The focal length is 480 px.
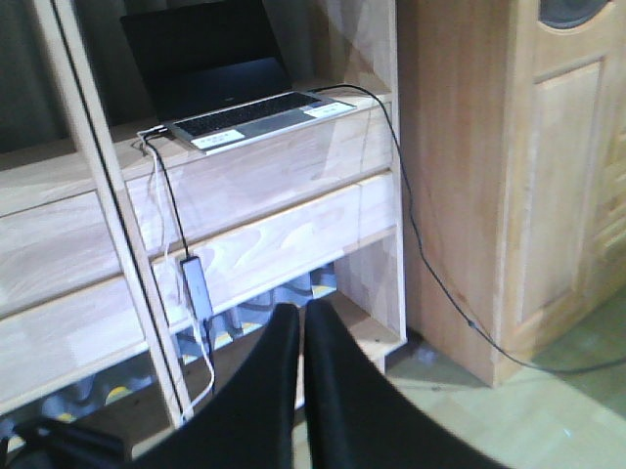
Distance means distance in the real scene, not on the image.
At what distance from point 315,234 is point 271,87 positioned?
335mm

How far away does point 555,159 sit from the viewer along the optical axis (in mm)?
1095

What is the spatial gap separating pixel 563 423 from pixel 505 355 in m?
0.193

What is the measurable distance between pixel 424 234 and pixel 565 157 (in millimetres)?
376

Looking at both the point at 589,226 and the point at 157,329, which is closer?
the point at 157,329

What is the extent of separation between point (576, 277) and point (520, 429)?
1.484ft

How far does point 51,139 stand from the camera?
102.5cm

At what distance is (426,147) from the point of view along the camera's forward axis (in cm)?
116.0

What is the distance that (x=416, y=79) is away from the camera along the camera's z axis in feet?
3.658

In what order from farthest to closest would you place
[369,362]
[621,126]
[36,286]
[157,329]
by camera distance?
[621,126] > [157,329] > [36,286] > [369,362]

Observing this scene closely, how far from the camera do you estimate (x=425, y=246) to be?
4.246ft

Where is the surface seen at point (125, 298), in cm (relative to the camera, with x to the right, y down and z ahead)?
(-30.2, 14.6, 83.8)

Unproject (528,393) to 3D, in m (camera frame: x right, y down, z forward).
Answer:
(0.585, 0.461, 1.253)

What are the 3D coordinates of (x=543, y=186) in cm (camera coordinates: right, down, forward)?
(54.9, -6.3, 110.3)

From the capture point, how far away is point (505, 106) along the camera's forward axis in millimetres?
957

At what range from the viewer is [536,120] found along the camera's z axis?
1.009 meters

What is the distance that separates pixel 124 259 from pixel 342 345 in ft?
2.560

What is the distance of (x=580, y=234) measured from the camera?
1.281m

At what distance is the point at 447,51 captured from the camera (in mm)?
1018

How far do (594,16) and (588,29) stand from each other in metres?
0.029

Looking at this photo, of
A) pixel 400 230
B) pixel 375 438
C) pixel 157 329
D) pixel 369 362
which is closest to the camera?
pixel 375 438

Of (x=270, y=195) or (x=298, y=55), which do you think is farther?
(x=298, y=55)

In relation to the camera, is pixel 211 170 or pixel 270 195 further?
pixel 270 195
